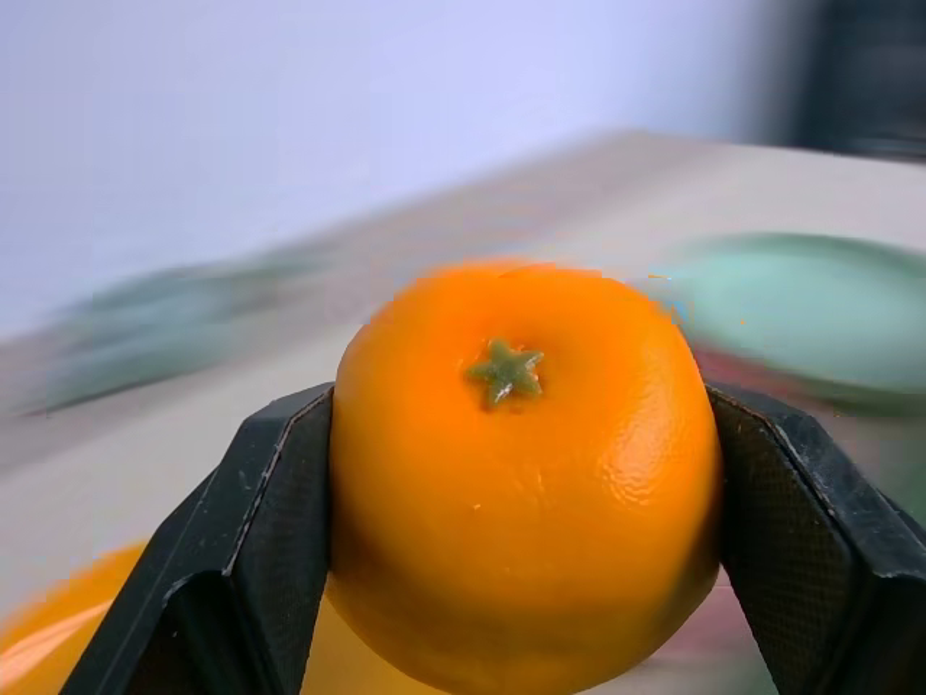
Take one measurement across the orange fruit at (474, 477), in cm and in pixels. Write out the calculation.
Real span: about 5.4 cm
Opposite edges: (334, 473), (718, 485)
Span in the image = sqrt((718 - 334)^2 + (485 - 473)^2) = 384 px
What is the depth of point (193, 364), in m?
0.382
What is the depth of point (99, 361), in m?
0.396
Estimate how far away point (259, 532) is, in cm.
6.2
